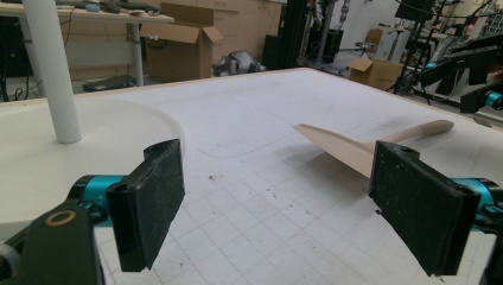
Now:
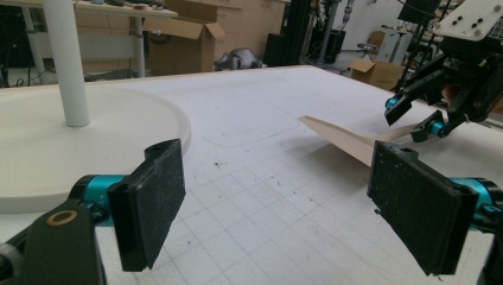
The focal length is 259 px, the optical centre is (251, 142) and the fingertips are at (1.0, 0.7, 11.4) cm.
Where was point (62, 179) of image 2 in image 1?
[52, 202]
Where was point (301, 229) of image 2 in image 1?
[298, 245]
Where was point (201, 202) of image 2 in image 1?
[194, 219]
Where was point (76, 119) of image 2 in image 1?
[66, 135]
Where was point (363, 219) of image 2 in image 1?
[362, 232]
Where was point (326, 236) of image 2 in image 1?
[324, 252]
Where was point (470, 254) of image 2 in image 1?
[472, 267]
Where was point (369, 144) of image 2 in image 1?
[367, 150]
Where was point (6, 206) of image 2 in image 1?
out of view
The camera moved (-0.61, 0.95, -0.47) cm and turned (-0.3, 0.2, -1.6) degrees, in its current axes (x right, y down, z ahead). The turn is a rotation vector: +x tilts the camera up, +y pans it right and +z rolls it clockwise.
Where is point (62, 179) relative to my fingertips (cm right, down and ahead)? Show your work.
Same point in image 1: (52, 202)
Lens distortion: small
Corrected for the turn = (52, 202) rotated by (0.3, -0.2, 1.6) degrees = (49, 195)
Shift in y = 195 − 179 = 16 px
Pixels from centre = 195 − 142 = 53 px
Depth = (focal length × move down − pixels from centre × move ahead) / shift = (259 × 0.95 − 53 × (-0.47)) / 16 = (246.05 − (-24.91)) / 16 = 270.96 / 16 = 16.9 cm
Right of the camera ≈ -12.5 cm
Down from the camera ≈ 2.5 cm
From the fingertips = (right, down, depth) − fingertips = (-12.5, 2.5, 16.9) − (1.0, 0.7, 11.4) = (-13.5, 1.8, 5.5) cm
Between the fingers? no
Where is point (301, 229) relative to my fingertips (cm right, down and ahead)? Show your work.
Same point in image 1: (298, 245)
Lens distortion: small
Corrected for the turn = (298, 245) rotated by (0.3, -0.2, 1.6) degrees = (294, 245)
Shift in y = 245 − 229 = 16 px
Pixels from centre = 245 − 142 = 103 px
Depth = (focal length × move down − pixels from centre × move ahead) / shift = (259 × 0.95 − 103 × (-0.47)) / 16 = (246.05 − (-48.41)) / 16 = 294.46 / 16 = 18.4 cm
Right of the camera = (x − centre x) × depth / focal length = (301 − 251) × 18.4 / 259 = 3.6 cm
Down from the camera = (y − centre y) × depth / focal length = (229 − 142) × 18.4 / 259 = 6.2 cm
From the fingertips = (right, down, depth) − fingertips = (3.6, 6.2, 18.4) − (1.0, 0.7, 11.4) = (2.6, 5.5, 7.0) cm
Between the fingers? no
